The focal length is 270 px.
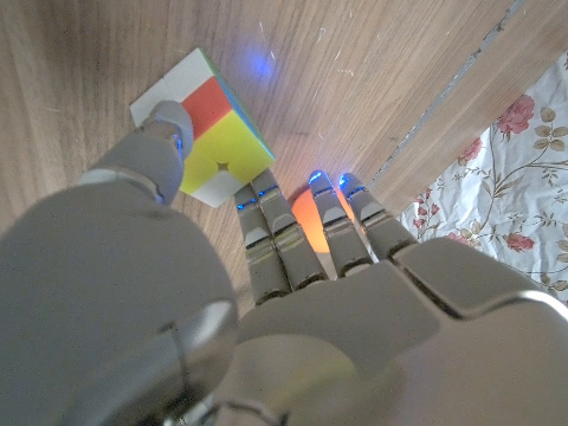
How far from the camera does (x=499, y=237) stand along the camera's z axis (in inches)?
18.87

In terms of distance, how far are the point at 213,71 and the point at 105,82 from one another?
0.172 ft

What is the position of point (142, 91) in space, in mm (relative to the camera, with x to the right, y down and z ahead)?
(-75, -60, 151)

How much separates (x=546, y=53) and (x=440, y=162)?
0.198 meters

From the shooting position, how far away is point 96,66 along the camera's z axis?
13.4 cm

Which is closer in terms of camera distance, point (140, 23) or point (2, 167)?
point (140, 23)

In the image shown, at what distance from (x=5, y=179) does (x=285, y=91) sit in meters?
0.166

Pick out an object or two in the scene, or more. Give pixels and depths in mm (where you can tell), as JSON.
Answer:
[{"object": "ball", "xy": [304, 223]}, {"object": "cube", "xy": [215, 140], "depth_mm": 133}]

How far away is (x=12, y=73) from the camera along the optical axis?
0.405 ft

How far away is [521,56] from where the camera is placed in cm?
32.2

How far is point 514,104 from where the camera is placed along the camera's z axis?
17.22 inches

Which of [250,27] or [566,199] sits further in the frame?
[566,199]

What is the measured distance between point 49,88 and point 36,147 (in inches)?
1.33

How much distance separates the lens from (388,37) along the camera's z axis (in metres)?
0.199

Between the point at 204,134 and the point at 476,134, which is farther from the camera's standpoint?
the point at 476,134

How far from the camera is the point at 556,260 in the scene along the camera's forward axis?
0.409m

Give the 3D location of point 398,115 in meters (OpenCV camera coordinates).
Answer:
(0.129, -0.101, 0.290)

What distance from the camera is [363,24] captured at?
0.596ft
